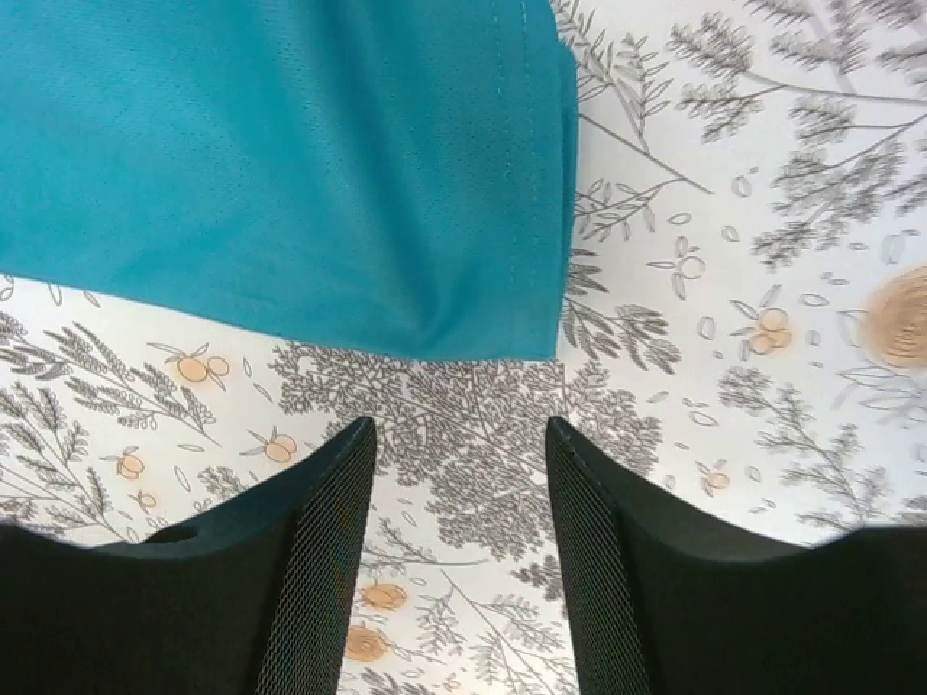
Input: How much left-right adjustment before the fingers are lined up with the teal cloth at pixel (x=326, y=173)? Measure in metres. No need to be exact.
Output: Left 0.04m.
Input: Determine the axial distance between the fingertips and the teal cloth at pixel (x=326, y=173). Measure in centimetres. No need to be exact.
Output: About 8cm.
